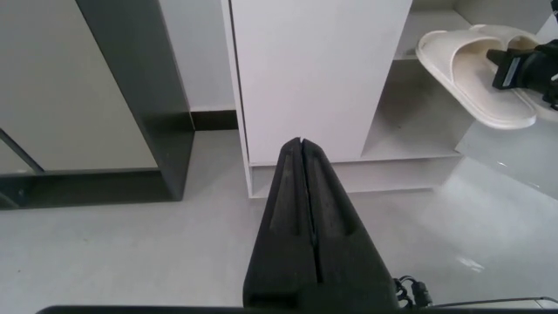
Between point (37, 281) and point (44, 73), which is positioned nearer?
point (44, 73)

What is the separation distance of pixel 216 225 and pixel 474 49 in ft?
1.999

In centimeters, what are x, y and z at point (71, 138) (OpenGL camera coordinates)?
(-39.3, 4.3, -53.7)

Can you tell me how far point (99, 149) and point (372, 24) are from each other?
54.4 centimetres

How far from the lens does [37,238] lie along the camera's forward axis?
25.77 inches

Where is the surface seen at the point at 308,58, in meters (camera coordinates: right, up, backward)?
(0.046, 0.163, -0.452)

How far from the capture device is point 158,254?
0.637 metres

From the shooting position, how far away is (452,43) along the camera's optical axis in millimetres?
424

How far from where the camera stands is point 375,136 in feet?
2.246

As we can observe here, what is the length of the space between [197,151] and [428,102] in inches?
25.44

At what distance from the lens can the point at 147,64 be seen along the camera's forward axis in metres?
0.557

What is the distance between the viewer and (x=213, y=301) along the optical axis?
571 mm

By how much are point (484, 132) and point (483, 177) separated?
266mm

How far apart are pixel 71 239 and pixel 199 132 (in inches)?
16.63

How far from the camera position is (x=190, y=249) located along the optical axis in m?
0.644

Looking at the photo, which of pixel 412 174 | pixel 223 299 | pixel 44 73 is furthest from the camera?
pixel 412 174

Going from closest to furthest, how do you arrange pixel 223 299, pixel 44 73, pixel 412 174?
pixel 44 73, pixel 223 299, pixel 412 174

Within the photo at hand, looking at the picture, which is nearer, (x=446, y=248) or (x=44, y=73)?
(x=44, y=73)

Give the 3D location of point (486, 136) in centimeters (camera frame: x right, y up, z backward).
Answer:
(42.7, 5.1, -58.6)

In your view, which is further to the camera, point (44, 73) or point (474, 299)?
point (474, 299)

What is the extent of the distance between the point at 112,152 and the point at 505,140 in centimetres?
78.8

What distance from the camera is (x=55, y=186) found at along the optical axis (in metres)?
0.705

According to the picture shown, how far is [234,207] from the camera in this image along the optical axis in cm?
71.7
